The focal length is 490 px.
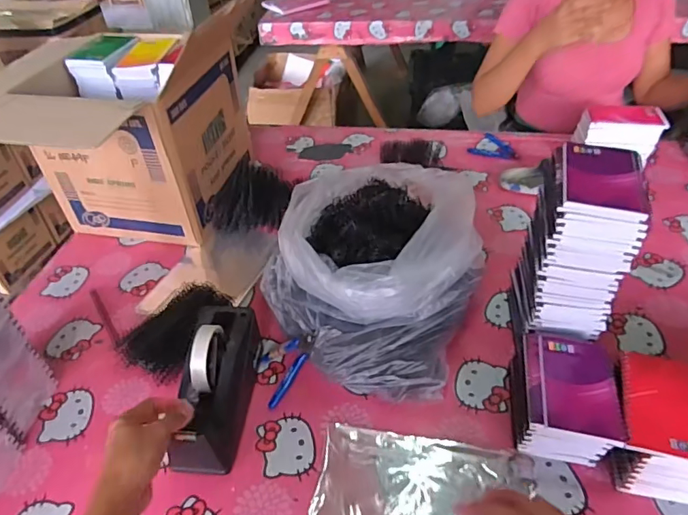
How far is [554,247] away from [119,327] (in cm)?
67.5

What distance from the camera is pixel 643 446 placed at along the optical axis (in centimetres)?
55.1

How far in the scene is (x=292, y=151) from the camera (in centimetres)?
123.5

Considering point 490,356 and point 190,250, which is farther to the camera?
point 190,250

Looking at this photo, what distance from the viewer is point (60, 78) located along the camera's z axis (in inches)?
37.40

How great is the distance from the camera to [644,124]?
100.9cm

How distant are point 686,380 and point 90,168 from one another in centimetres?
97.1

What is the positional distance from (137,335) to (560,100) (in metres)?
1.123

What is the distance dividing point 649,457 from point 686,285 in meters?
0.409

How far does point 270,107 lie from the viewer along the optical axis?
250.6 cm

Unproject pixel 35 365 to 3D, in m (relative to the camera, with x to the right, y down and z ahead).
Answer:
(-0.430, 0.151, 0.682)

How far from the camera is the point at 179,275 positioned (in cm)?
92.3

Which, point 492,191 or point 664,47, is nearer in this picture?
point 492,191

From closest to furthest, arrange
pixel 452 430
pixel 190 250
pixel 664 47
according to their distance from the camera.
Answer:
pixel 452 430, pixel 190 250, pixel 664 47

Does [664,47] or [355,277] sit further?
[664,47]

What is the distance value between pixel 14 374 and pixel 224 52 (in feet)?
2.168

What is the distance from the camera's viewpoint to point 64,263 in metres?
0.962

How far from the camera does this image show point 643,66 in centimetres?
123.4

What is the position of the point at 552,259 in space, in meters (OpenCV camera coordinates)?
(0.247, 0.003, 0.590)

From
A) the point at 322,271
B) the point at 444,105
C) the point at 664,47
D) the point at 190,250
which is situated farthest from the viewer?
the point at 444,105

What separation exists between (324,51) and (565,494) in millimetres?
2058

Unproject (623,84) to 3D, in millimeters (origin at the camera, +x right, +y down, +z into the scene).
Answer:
(704, -438, 1248)

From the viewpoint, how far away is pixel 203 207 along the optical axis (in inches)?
37.61
